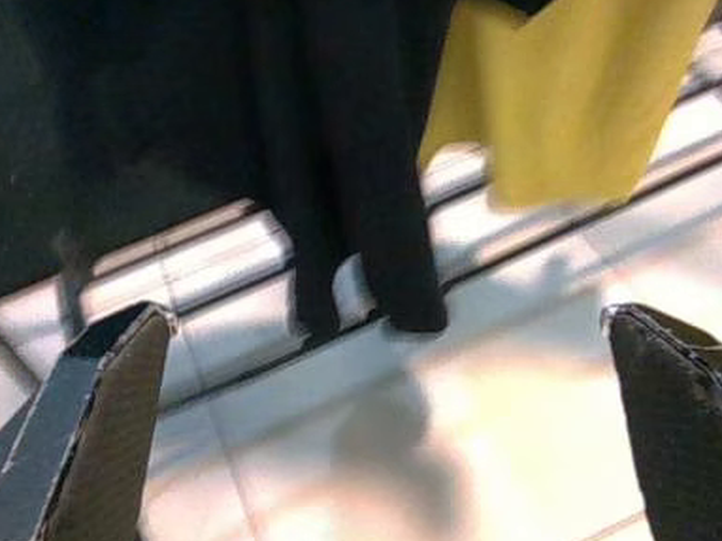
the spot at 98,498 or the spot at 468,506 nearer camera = spot at 98,498
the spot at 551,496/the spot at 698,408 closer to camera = spot at 698,408
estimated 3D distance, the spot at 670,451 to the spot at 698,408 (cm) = 1
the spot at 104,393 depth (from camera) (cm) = 8
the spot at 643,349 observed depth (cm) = 10
